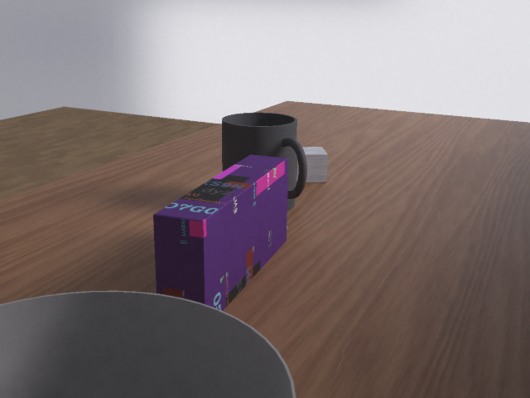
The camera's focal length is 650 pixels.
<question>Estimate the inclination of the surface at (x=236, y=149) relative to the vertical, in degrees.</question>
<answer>About 0 degrees</answer>
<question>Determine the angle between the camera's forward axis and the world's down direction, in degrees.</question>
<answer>About 72 degrees</answer>
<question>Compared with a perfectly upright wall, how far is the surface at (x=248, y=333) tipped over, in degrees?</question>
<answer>About 1 degree</answer>
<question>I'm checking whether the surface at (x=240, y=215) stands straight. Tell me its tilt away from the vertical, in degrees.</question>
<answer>About 0 degrees</answer>
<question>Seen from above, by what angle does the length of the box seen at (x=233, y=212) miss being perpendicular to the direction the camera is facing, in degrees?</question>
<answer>About 70 degrees</answer>
